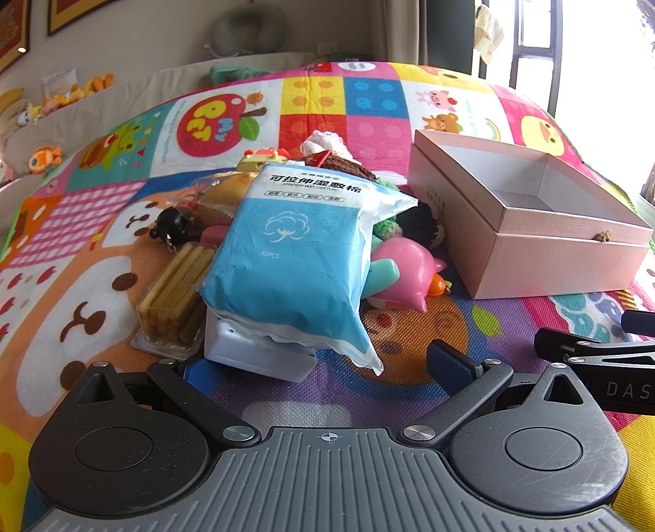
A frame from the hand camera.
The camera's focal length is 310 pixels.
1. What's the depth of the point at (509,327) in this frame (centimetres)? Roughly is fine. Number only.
17
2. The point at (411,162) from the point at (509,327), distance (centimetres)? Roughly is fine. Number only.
22
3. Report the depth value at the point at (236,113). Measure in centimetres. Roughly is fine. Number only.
42
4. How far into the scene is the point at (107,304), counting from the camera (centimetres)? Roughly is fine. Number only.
18
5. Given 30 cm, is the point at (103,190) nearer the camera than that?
No
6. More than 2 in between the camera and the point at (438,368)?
Yes
